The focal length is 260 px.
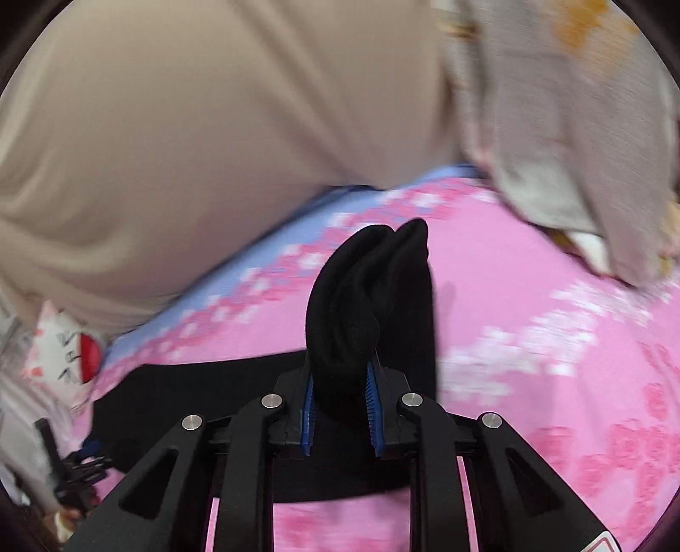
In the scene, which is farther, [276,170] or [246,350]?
[276,170]

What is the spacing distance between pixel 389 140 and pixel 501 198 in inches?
7.45

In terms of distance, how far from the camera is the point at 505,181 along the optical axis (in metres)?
0.27

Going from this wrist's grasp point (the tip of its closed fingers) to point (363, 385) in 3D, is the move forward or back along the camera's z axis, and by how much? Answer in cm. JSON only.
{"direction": "back", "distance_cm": 2.5}

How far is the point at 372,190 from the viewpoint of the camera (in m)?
0.45

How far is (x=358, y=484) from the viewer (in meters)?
0.16

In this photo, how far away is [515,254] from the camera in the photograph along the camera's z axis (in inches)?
9.48

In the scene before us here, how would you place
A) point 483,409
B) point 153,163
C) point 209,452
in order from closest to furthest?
point 209,452 → point 483,409 → point 153,163

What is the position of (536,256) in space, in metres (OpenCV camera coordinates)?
(0.205, -0.029, 0.226)

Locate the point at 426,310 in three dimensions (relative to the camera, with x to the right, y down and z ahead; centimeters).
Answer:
(7.8, 2.5, 24.2)

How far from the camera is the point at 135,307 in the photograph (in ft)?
1.79

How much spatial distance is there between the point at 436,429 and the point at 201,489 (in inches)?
2.74

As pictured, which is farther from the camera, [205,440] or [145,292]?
[145,292]

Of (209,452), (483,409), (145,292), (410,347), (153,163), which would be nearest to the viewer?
(209,452)

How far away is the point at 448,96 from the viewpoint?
12.00 inches

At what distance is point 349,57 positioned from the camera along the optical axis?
26.2 centimetres

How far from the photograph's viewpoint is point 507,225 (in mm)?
272

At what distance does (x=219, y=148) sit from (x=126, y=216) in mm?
227

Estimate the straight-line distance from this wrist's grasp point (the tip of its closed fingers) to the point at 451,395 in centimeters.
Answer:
11.0

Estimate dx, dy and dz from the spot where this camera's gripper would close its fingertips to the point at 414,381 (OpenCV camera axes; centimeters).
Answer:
(5.6, 4.2, 6.8)

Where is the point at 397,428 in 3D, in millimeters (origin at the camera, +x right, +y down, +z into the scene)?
(16, 44, 70)

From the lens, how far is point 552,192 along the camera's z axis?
22.5 cm

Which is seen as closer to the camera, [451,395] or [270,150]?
[451,395]

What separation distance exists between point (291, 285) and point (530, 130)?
386 millimetres

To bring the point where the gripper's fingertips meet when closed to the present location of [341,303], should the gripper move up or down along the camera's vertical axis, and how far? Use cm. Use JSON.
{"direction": "up", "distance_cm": 2.8}

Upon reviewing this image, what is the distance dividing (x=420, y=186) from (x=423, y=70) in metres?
0.20

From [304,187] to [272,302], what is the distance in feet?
0.68
